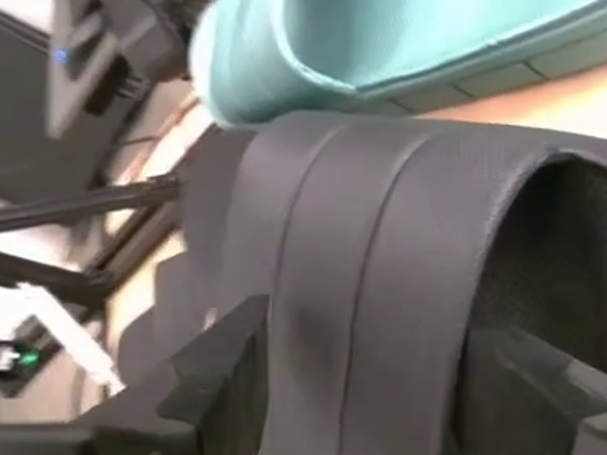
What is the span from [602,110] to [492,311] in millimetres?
79

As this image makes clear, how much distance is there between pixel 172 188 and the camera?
22.32 inches

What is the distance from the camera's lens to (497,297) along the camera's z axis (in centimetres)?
11.7

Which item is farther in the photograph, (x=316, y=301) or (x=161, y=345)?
(x=161, y=345)

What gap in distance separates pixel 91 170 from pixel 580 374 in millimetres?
3215

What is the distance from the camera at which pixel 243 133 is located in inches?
8.75

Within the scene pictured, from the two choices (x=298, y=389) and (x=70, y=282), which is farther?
(x=70, y=282)

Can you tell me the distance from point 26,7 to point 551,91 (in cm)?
352.6

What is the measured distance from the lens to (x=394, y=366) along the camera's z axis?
0.098 m

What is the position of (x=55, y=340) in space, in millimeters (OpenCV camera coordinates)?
(-350, 160, 741)

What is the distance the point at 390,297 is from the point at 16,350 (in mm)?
844

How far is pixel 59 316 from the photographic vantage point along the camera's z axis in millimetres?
628

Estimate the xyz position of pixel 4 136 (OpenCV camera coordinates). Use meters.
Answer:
(-1.605, -0.486, 2.802)

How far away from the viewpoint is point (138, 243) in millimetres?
638

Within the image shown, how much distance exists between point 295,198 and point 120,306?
0.591 m

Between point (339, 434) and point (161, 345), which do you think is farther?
point (161, 345)

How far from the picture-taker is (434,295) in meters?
0.092

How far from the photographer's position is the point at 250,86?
0.698 ft

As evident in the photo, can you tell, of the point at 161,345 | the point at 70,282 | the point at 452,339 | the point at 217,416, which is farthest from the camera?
the point at 70,282

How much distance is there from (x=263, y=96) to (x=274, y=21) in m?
0.035

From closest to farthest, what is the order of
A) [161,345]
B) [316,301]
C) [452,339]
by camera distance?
[452,339] → [316,301] → [161,345]

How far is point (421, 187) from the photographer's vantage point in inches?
3.91

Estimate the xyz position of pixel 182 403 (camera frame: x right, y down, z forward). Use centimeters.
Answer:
(-1.4, 2.1, 6.2)
